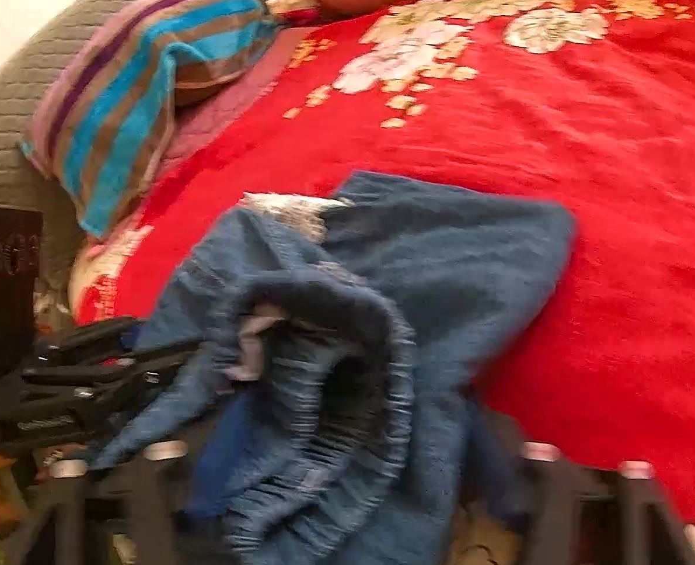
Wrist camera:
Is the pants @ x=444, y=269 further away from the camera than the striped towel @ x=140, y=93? No
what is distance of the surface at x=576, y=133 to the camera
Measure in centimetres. About 15.1 cm
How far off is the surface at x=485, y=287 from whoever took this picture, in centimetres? About 10.7 cm
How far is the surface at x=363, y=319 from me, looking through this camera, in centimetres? About 9.7 cm
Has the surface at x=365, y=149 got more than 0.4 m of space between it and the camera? No
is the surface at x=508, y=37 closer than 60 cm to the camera Yes
